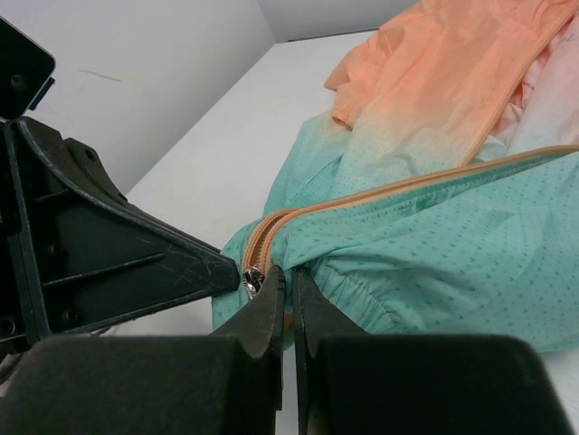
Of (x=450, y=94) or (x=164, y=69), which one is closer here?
(x=450, y=94)

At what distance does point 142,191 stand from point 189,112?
0.243 meters

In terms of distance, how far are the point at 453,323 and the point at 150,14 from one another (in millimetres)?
799

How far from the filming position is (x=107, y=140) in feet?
2.303

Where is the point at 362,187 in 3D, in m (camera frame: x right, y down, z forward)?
(0.073, -0.035, 0.378)

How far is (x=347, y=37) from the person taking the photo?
71.0cm

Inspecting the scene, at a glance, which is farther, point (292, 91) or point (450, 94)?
point (292, 91)

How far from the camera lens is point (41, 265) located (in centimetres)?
15.0

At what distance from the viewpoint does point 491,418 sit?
0.097 feet

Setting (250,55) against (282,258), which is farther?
(250,55)

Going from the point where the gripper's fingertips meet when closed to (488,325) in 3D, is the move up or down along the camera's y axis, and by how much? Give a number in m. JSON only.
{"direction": "down", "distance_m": 0.027}

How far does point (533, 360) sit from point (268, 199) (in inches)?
17.59

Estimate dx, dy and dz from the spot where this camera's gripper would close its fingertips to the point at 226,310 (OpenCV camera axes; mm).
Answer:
(-29, 18, 14)

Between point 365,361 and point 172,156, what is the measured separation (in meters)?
0.730

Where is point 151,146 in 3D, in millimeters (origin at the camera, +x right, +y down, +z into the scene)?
(-307, -158, 764)

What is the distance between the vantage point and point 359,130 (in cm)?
44.1

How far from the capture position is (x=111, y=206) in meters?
0.161

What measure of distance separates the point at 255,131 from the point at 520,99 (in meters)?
0.394

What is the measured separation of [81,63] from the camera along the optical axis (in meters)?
0.644

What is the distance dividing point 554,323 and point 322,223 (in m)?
0.137

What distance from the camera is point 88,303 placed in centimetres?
15.8

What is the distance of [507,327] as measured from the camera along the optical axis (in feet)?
0.563

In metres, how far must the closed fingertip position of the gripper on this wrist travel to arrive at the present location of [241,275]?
0.027

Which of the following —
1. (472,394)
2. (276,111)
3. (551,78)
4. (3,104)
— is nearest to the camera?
(472,394)

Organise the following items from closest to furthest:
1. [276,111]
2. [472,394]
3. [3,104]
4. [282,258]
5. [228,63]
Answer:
[472,394] → [282,258] → [3,104] → [276,111] → [228,63]

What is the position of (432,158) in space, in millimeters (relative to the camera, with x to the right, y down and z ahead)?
(147, -65, 375)

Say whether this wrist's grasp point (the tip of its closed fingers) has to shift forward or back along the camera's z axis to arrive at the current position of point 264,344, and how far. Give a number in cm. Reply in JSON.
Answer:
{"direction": "back", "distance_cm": 7.7}
